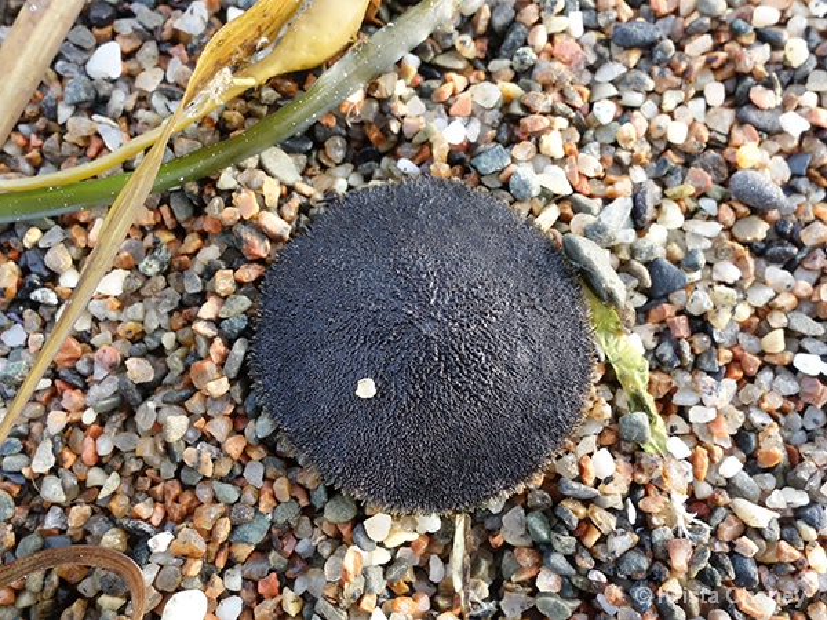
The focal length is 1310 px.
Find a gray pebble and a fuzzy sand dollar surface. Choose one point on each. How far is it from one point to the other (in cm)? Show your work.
Gray pebble: pixel (596, 269), depth ≈ 28.9 cm
Fuzzy sand dollar surface: pixel (423, 347), depth ≈ 27.1 cm
Difference in the image plane ≈ 4.2 cm
Depth difference = 28.9 − 27.1 = 1.8 cm
Total distance = √(difference in the image plane² + depth difference²) = √(4.2² + 1.8²) = 4.6 cm
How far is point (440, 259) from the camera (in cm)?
27.9
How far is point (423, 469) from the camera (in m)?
0.280
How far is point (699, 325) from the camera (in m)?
0.305
